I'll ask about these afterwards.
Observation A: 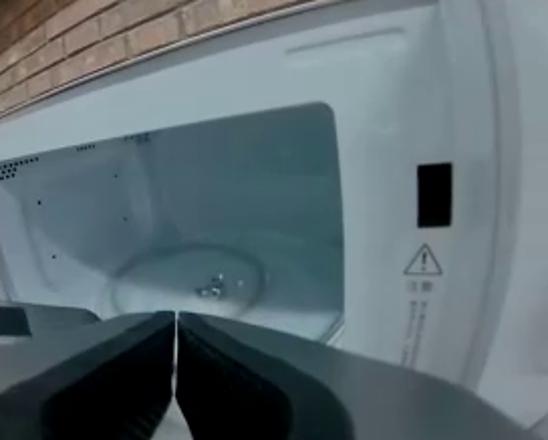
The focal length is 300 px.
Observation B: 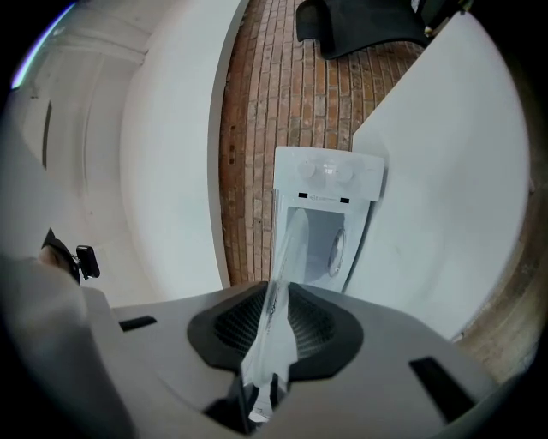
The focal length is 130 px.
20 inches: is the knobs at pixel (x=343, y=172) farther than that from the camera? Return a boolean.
false

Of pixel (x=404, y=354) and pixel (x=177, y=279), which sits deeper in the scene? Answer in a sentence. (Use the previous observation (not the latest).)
Seen from the camera, of pixel (x=404, y=354) and pixel (x=177, y=279) the further one is pixel (x=177, y=279).

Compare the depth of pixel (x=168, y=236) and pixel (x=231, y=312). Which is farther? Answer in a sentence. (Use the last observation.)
As for pixel (x=168, y=236) and pixel (x=231, y=312), the farther away is pixel (x=168, y=236).

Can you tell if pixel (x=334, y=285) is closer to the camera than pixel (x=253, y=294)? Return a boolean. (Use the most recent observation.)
false

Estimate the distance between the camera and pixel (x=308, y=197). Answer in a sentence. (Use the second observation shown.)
Seen from the camera, pixel (x=308, y=197) lies at a depth of 12.4 inches.

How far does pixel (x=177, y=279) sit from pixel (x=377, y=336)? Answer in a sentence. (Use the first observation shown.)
Pixel (x=377, y=336) and pixel (x=177, y=279) are 10.3 inches apart.

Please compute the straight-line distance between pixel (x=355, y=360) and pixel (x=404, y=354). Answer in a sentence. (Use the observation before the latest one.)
A straight line from pixel (x=355, y=360) to pixel (x=404, y=354) would be 2.3 inches long.

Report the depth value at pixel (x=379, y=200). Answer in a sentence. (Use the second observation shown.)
The camera's distance to pixel (x=379, y=200) comes out to 10.8 inches.

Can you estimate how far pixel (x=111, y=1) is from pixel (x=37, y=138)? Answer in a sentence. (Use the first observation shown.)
The Euclidean distance from pixel (x=37, y=138) to pixel (x=111, y=1) measures 18.9 inches.

